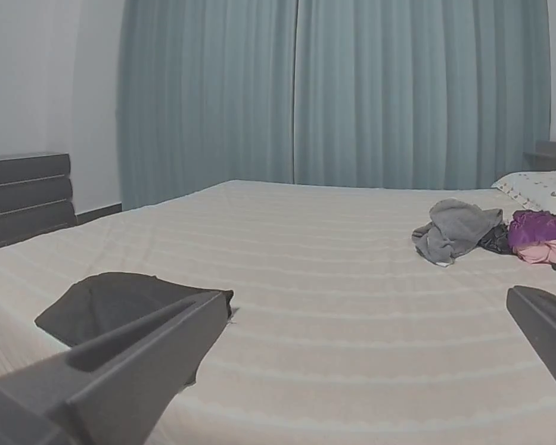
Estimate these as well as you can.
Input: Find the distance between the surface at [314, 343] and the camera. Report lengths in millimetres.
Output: around 484 mm
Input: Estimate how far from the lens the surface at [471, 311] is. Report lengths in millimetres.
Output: around 490 mm
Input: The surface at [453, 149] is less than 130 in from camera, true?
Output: yes
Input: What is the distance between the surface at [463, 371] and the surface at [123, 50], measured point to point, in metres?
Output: around 3.024 m
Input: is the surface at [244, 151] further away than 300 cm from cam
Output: no
